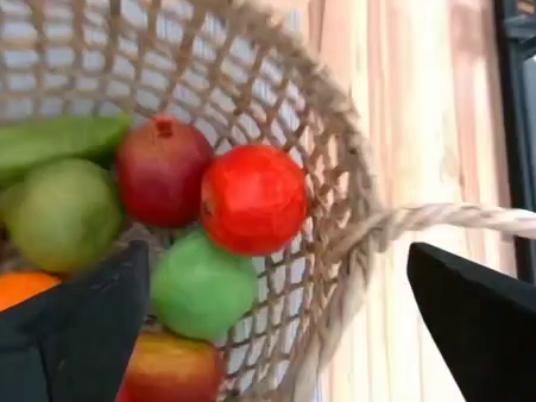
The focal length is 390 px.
From where this photo was taken, how far away is the round red fruit at (253, 181)? Round it.
10 inches
How broad is the round red fruit at (253, 181)? Round it.
3 inches
Give the depth of the basket relative to the camera. Round it.
10 inches
what is distance of the large red apple at (174, 372) to the camera
Round it.
9 inches
Quick one: depth of the red pomegranate at (165, 156)? Round it.
10 inches
